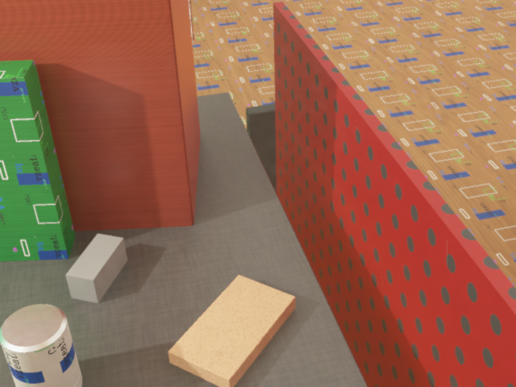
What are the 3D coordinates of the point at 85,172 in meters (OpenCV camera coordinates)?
(-0.258, -0.031, 1.034)

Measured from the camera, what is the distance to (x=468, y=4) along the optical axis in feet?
13.762

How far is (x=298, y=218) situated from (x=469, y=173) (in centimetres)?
141.3

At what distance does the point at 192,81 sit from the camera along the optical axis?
3.903ft

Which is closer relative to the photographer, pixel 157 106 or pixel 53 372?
pixel 53 372

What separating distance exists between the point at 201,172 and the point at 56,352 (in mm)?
516

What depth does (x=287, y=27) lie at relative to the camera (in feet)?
4.354

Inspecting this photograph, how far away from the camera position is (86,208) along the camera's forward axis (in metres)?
1.071

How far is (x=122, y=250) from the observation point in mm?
1014

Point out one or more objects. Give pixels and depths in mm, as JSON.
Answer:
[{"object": "block", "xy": [97, 268], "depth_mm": 956}]

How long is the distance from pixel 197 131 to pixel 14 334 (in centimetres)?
59.4

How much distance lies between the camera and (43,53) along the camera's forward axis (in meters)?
0.924

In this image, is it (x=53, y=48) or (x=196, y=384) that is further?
(x=53, y=48)

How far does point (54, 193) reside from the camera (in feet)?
3.214

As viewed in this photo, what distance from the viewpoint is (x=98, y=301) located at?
0.961m

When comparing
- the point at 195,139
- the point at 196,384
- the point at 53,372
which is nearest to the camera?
the point at 53,372

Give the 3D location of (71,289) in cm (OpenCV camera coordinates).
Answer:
(-25.9, 13.4, 96.1)

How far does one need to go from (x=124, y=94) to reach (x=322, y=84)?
1.187ft
